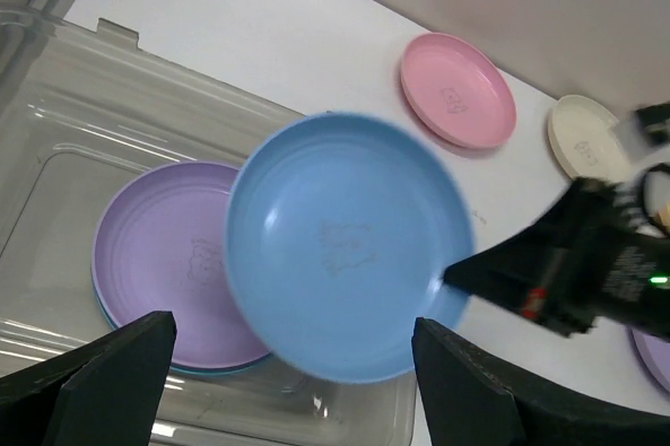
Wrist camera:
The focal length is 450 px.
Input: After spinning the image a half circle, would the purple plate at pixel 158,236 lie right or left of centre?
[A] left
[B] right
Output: B
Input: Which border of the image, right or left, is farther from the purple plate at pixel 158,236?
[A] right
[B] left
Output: A
